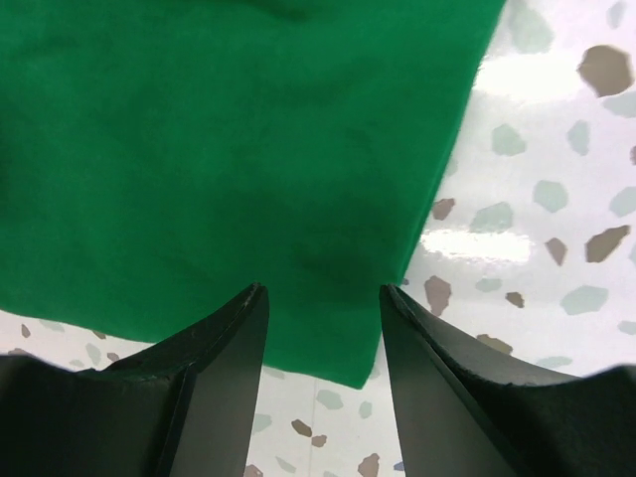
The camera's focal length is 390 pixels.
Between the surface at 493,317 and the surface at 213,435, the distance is 14.7 cm.
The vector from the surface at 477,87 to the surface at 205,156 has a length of 11.4 cm.
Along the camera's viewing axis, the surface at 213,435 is 7.9 cm out.
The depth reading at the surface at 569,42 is 14.4 cm.
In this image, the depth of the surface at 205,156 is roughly 16.4 cm.
